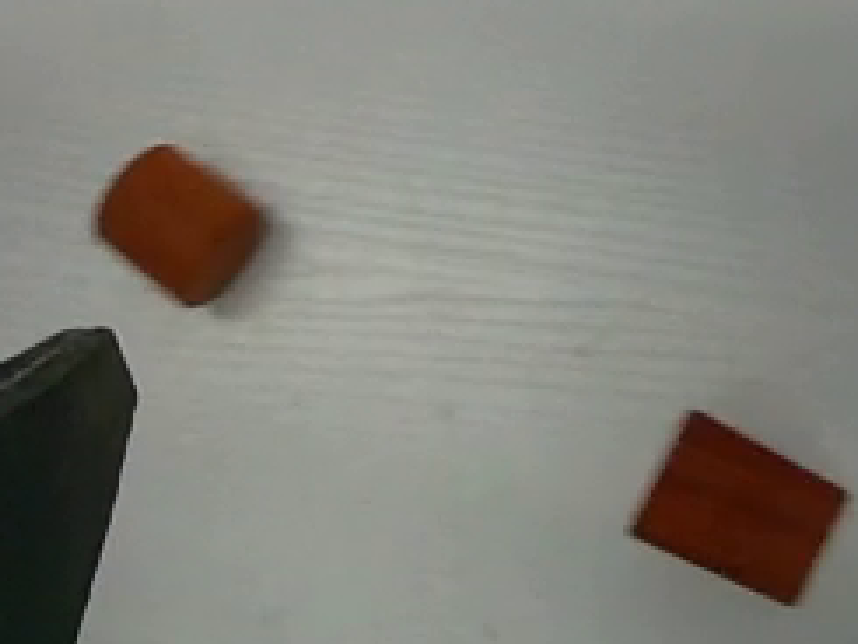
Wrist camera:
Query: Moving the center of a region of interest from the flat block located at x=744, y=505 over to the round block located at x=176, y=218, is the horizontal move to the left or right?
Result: Left
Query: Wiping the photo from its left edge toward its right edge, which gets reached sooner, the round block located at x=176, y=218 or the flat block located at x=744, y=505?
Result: The round block
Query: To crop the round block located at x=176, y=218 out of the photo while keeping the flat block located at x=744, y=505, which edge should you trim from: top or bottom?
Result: Top
